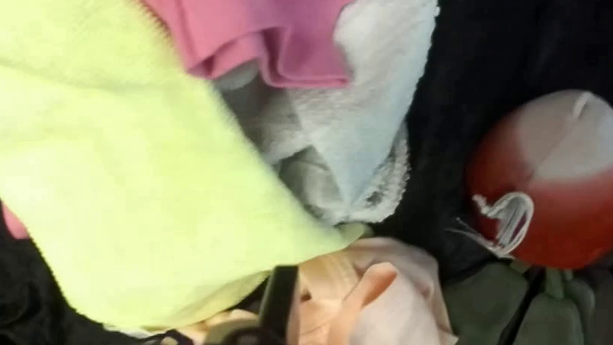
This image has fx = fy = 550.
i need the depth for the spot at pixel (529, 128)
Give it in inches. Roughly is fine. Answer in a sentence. The depth of the spot at pixel (529, 128) is 10 in.
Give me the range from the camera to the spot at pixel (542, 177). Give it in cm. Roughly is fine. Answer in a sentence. The estimated depth of the spot at pixel (542, 177) from the camera is 24 cm.
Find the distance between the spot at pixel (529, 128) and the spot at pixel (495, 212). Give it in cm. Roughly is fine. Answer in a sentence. The direct distance between the spot at pixel (529, 128) and the spot at pixel (495, 212) works out to 4 cm.
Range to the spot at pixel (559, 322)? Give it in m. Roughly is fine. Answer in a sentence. From the lens, the spot at pixel (559, 322) is about 0.28 m away.
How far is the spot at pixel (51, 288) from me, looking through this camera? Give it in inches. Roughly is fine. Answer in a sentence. The spot at pixel (51, 288) is at a depth of 15 in.
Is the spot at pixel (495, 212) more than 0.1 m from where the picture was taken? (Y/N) Y
